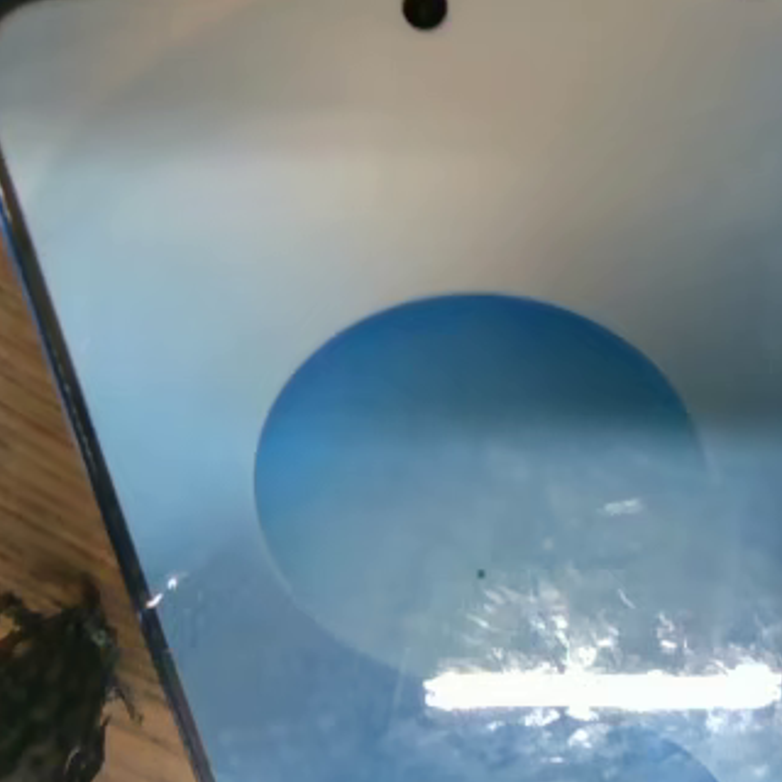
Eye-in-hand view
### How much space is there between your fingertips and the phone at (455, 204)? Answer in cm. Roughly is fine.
About 6 centimetres

